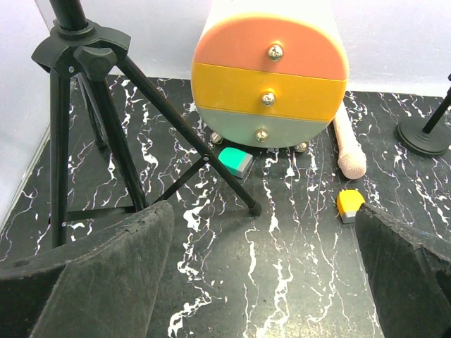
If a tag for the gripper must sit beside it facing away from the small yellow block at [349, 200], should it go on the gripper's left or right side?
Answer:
left
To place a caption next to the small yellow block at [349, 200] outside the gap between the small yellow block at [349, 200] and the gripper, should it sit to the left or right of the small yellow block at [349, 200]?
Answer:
right
